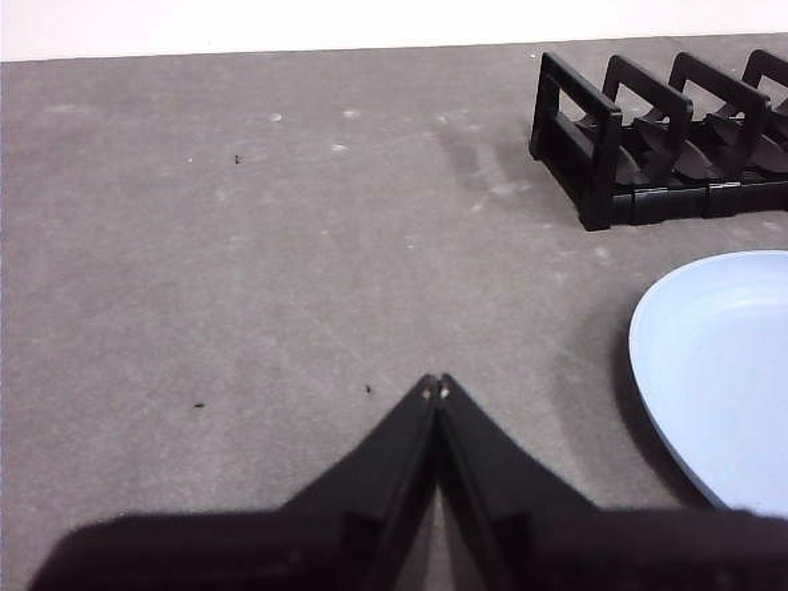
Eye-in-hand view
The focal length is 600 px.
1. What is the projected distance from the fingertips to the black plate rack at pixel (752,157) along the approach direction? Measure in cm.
~30.6 cm.
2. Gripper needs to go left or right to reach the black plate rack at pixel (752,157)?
Right.
